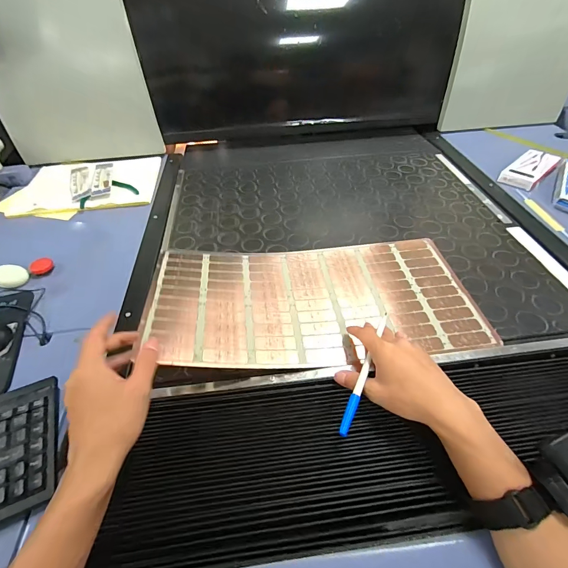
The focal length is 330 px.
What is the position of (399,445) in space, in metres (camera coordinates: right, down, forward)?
(0.134, 0.187, 0.386)

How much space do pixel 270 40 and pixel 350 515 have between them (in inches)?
51.50

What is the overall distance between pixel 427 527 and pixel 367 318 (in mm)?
259

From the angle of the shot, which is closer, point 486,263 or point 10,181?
point 486,263

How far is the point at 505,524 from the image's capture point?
11.43 inches

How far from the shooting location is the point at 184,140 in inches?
38.14

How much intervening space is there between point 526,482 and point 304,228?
516mm

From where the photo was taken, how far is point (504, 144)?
2.933ft

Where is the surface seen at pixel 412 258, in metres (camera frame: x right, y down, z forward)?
(0.233, -0.046, 0.604)

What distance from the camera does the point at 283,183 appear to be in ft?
2.693

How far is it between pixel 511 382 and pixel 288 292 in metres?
0.337

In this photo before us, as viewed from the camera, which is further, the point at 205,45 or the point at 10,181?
the point at 205,45

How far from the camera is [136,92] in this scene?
1.157 metres

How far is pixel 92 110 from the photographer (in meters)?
1.079

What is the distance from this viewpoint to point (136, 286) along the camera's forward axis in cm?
58.6

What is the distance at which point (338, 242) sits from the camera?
0.646m

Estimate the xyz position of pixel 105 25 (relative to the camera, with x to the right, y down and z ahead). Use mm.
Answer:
(-531, -771, 995)

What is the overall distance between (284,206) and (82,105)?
2.628 ft

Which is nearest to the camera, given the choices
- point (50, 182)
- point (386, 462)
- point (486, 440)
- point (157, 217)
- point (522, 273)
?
point (486, 440)

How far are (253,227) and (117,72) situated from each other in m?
0.844

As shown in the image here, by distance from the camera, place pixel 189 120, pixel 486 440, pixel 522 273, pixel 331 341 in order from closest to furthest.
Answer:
pixel 486 440
pixel 331 341
pixel 522 273
pixel 189 120

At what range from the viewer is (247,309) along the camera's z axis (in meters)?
0.509
